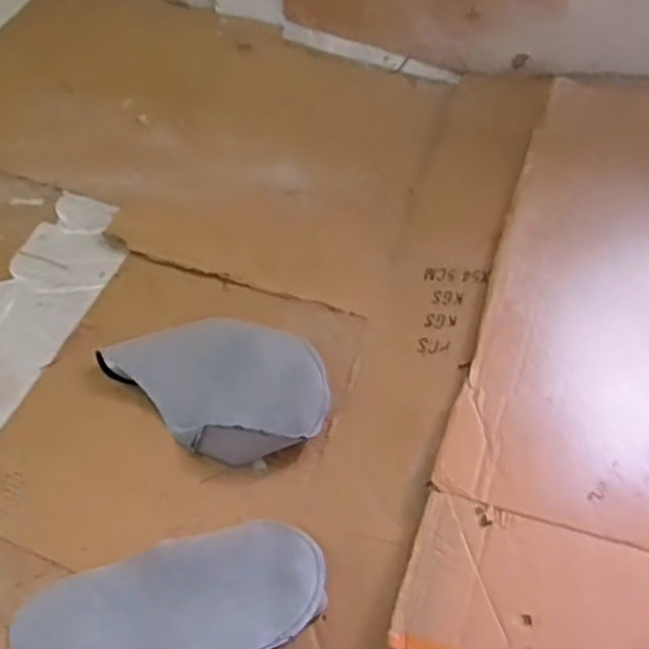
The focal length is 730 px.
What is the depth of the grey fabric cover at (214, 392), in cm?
76.4
